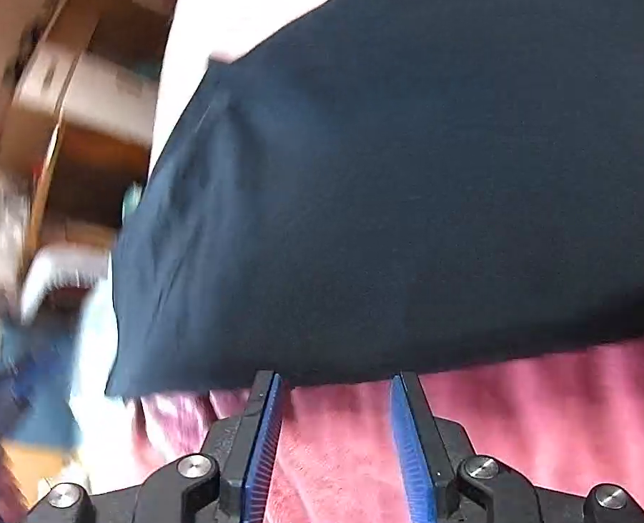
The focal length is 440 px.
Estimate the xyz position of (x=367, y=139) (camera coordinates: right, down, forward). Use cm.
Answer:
(2.1, -5.7, 20.1)

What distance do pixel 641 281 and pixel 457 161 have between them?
84 millimetres

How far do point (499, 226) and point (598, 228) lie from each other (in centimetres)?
3.7

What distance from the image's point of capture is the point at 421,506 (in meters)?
0.080

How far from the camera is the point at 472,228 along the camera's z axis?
15.6cm

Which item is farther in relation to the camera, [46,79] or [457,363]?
[46,79]

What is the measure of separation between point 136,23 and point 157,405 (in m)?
2.178

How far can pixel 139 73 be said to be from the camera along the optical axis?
67.71 inches

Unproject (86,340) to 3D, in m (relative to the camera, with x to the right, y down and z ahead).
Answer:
(-0.665, 0.220, 1.102)

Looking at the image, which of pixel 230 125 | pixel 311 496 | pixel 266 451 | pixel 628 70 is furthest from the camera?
pixel 230 125

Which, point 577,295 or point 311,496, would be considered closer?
point 577,295

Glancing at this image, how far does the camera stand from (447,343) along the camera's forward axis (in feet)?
0.514

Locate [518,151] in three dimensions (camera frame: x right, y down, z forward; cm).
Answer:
(7.1, -4.0, 14.6)

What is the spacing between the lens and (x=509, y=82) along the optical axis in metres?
0.150

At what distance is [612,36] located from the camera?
12.0 centimetres

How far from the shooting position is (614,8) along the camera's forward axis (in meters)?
0.119

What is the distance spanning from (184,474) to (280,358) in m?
0.148

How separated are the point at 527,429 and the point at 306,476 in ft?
0.383

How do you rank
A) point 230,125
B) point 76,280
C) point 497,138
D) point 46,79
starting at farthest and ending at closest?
point 46,79, point 76,280, point 230,125, point 497,138

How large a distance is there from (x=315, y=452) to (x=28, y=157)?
1764mm

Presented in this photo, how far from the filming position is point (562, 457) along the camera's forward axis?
0.121 m

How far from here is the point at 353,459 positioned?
18.7cm

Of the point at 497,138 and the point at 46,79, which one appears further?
the point at 46,79
